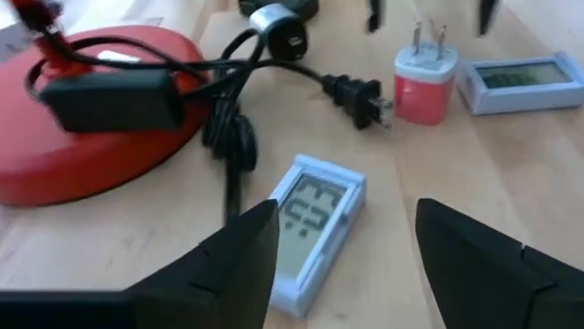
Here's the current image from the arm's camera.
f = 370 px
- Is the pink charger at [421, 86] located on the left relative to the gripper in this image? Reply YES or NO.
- NO
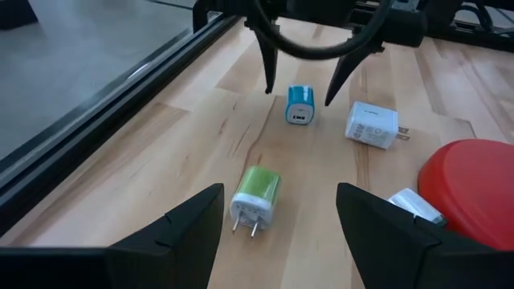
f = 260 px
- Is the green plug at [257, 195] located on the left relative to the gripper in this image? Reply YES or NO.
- YES
